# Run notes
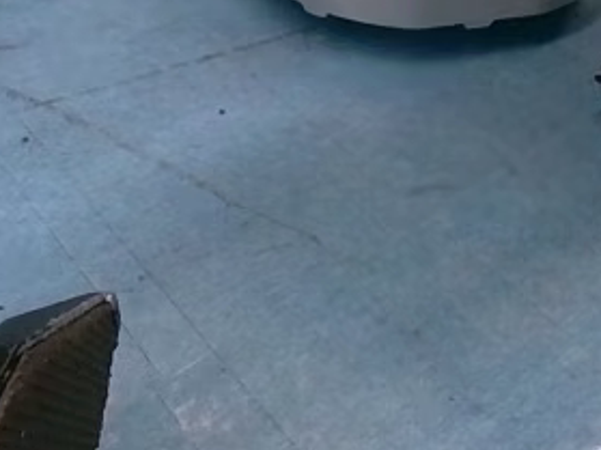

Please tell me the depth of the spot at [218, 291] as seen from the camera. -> Roughly 5.5 in from the viewpoint.
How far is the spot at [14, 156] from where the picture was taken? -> Looks like 6.4 in.
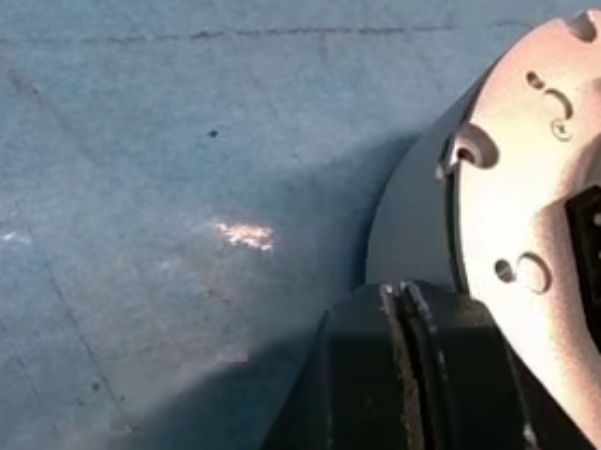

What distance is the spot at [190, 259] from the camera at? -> About 4.9 in from the camera.
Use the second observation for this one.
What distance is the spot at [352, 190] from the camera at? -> Maybe 5.7 in.
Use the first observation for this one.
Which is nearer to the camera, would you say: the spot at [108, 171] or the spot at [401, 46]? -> It's the spot at [108, 171].
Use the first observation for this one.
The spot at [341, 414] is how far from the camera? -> Close to 4.9 in.
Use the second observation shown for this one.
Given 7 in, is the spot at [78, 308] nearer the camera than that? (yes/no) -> yes
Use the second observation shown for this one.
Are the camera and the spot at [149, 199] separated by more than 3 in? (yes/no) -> yes
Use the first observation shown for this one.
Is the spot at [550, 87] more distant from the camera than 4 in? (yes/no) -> yes
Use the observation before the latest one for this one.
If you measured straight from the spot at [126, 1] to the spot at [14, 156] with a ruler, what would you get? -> Somewhere around 2.2 in.
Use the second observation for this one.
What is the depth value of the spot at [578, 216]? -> 4.4 in or so.
